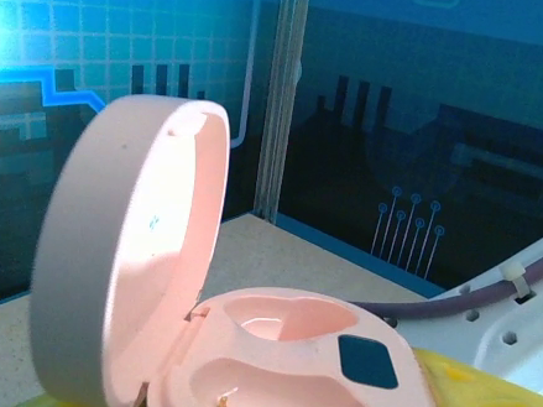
Question: what is distance of the charging case at (301, 402) to the camera
In millimeters, please. No need to be exact. Answer in a sentence.
Answer: The depth is 65 mm.

Question: Compare the depth of the spot at (48, 57) and the spot at (405, 43); which is closer to the camera? Answer in a sentence.
Answer: The spot at (48, 57) sits closer.

Question: Need depth of the spot at (424, 131) from the camera. In millimeters, please. No need to be exact. Tell me briefly.
Answer: 785 mm from the camera.

Question: Depth to the spot at (271, 16), please. In millimeters, please. No need to be exact. Tell me briefly.
Answer: 867 mm or so.

Question: In terms of depth, which comes first from the camera: the spot at (34, 92) or the spot at (395, 337)? Answer in a sentence.
Answer: The spot at (395, 337) is closest.

Question: How far from the spot at (34, 92) is the charging case at (301, 402)? In millimeters, please. No need to be exact. Tell me briefly.
Answer: Somewhere around 636 mm.

Question: From the camera, how far is the spot at (474, 212)? In millimeters, please. No need to be exact. Tell me briefly.
Answer: Roughly 760 mm from the viewpoint.

